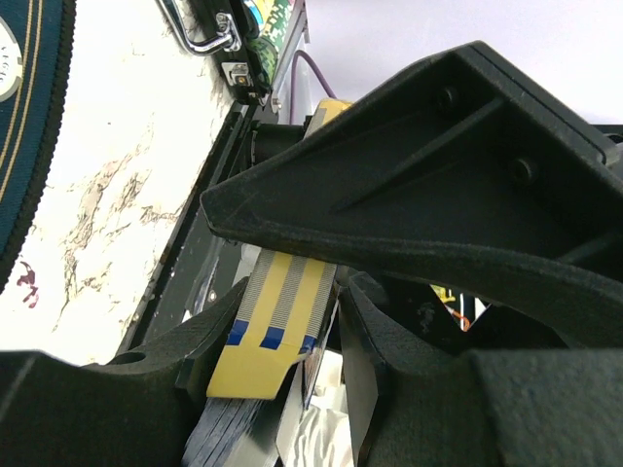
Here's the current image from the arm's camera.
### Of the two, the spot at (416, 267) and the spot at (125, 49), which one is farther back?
spot at (125, 49)

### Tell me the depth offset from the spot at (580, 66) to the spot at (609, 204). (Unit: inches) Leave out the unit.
-20.2

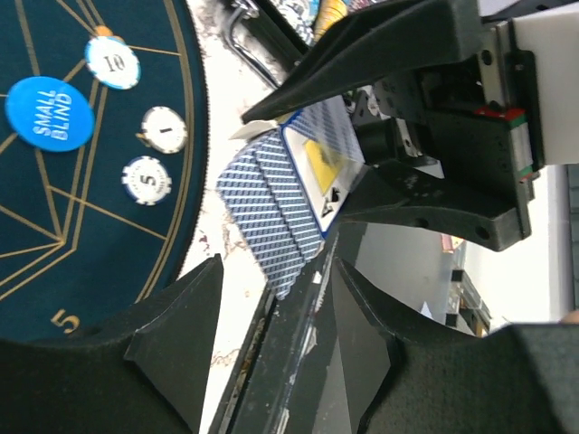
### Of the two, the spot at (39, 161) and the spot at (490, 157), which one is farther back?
spot at (39, 161)

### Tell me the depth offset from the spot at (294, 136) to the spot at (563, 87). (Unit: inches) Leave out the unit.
-1.9

